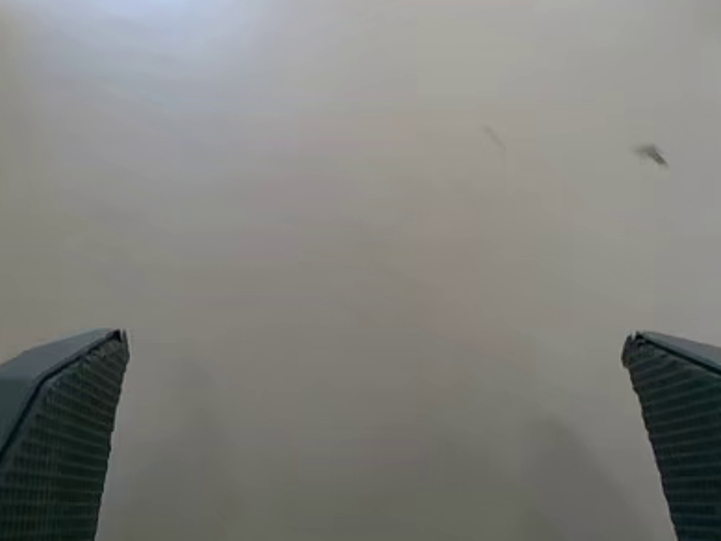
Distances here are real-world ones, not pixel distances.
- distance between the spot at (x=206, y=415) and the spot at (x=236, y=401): 6 millimetres.
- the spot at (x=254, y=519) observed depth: 100 millimetres.
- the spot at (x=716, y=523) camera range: 83 millimetres.
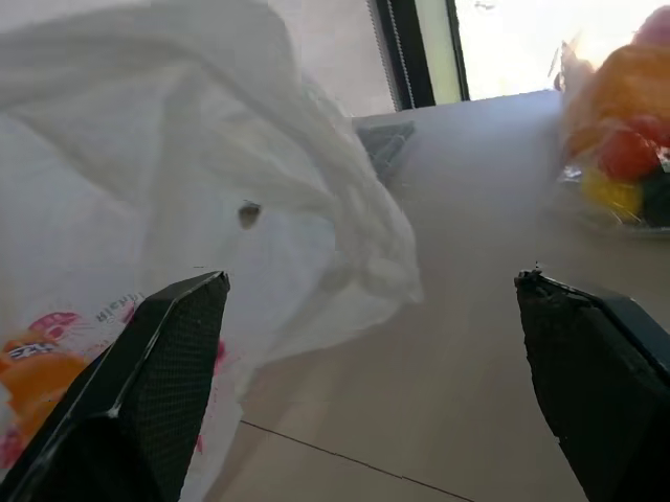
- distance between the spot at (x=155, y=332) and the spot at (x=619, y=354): 73 millimetres.
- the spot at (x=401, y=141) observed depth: 430 millimetres.
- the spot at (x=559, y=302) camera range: 79 millimetres.
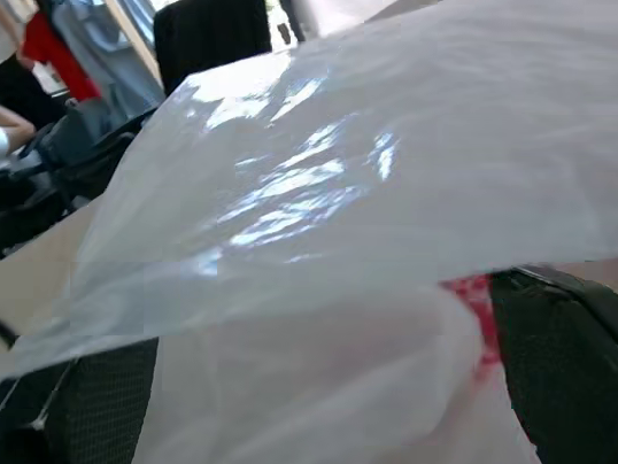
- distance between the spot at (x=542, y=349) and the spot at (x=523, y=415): 16 millimetres.
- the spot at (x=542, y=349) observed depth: 78 millimetres.
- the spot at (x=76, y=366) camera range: 63 millimetres.
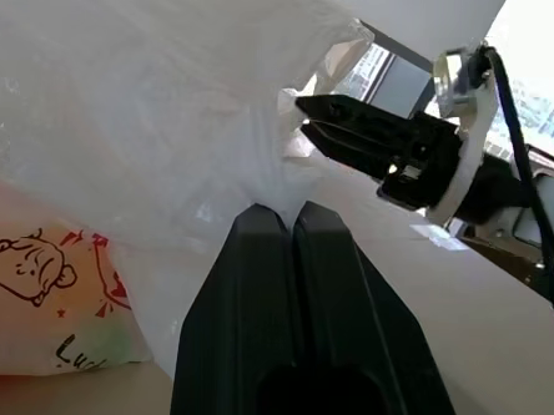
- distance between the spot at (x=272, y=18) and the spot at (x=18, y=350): 148 millimetres.
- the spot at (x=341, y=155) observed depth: 307 millimetres.
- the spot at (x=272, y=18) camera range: 143 millimetres.
